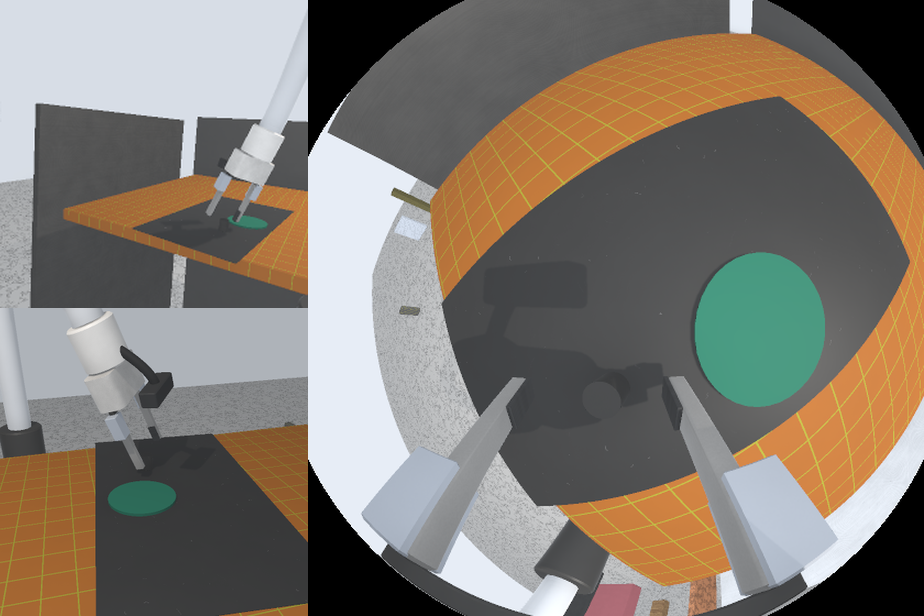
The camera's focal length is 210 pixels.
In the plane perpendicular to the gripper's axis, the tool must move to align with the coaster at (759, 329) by 9.6 cm right and 2.8 cm up.
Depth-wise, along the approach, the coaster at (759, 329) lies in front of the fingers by 0.6 cm.
